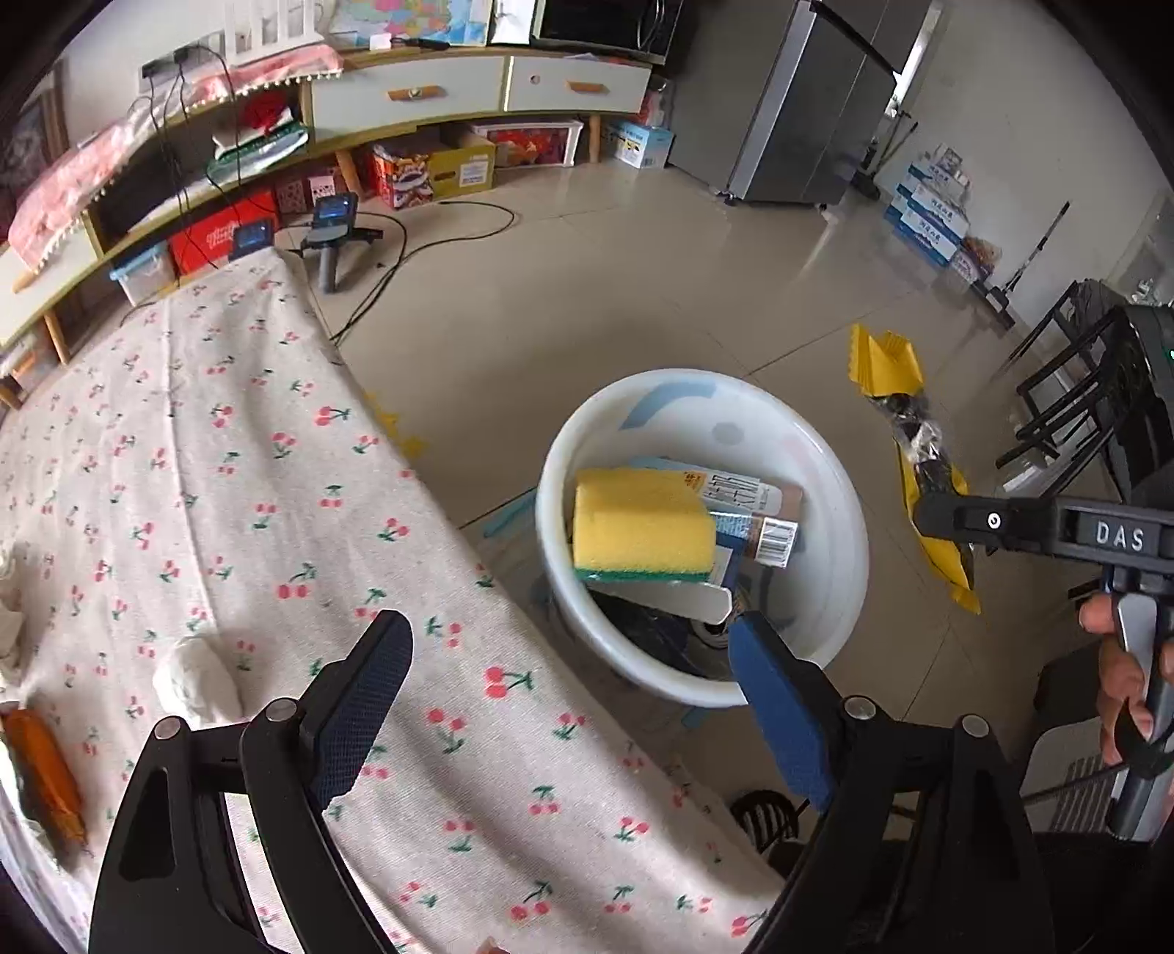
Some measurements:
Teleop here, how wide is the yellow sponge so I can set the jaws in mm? Roughly 68 mm.
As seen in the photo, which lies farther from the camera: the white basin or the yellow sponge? The white basin.
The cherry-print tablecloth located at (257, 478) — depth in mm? Roughly 189 mm.
